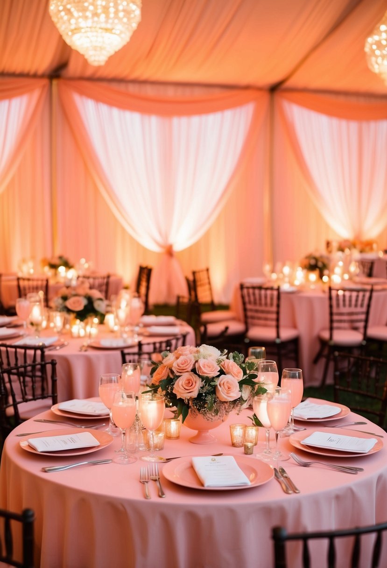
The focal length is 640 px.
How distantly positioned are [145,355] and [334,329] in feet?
8.18

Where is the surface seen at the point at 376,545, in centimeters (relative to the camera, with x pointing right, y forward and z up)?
(41, 145, -59)

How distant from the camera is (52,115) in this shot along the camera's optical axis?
31.4 ft

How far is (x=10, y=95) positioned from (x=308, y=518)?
27.5 feet

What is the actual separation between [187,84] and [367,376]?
776cm

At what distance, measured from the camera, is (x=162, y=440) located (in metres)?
2.15

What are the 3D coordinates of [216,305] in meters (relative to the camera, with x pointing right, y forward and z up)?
(0.38, 10.50, -0.35)

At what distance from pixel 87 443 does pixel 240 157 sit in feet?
28.2

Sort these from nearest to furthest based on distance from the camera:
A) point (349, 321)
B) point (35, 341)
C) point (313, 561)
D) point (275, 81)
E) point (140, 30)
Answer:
point (313, 561), point (35, 341), point (349, 321), point (140, 30), point (275, 81)

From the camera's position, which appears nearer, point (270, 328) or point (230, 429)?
point (230, 429)

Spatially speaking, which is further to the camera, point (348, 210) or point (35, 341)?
point (348, 210)

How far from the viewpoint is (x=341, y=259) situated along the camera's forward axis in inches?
272

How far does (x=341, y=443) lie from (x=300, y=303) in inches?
156

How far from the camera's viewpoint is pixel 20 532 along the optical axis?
6.77 ft

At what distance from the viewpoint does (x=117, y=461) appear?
6.68ft

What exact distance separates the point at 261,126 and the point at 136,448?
9144 mm

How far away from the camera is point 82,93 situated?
9.37m

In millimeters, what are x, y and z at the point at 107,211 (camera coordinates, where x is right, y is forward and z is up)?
(-1330, 9984, 1124)

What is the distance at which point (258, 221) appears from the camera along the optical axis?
10727 millimetres

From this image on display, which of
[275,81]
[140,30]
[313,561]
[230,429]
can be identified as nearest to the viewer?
[313,561]

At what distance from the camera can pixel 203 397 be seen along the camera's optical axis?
2131mm

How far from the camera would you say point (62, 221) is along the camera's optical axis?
975cm

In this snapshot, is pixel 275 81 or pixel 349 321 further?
pixel 275 81
